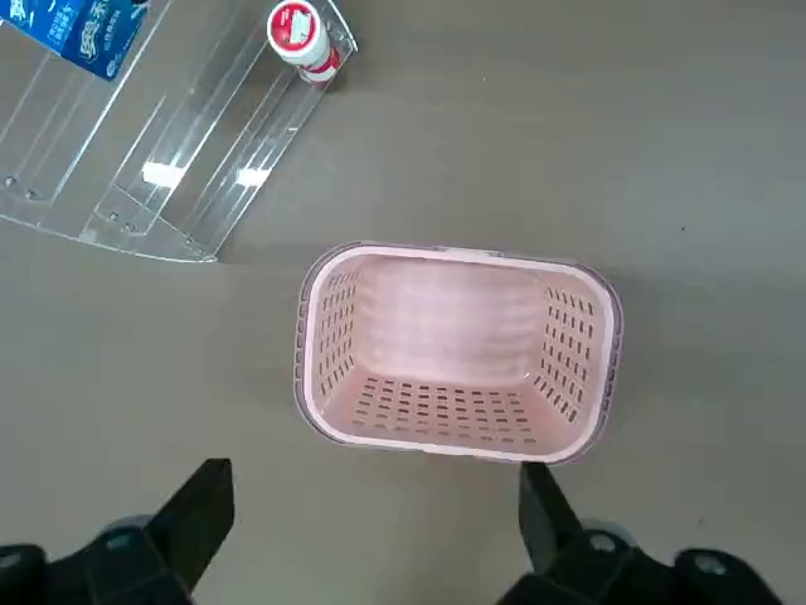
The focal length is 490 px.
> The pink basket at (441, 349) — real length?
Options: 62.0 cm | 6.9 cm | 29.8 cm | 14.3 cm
29.8 cm
